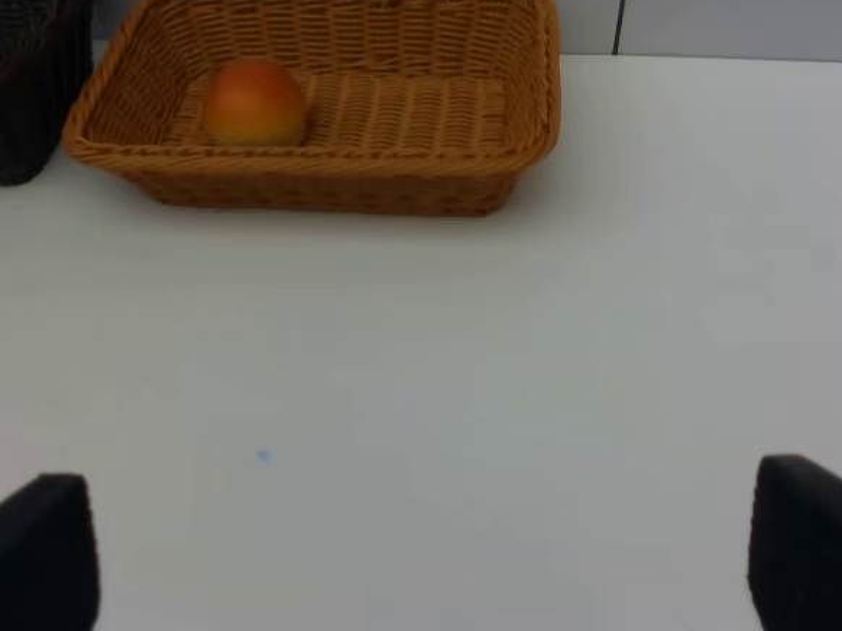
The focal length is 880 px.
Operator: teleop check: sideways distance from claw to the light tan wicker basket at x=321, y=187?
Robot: Should be 3.6 cm left.
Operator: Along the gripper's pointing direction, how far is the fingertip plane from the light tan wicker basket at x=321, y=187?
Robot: Still 42.5 cm.
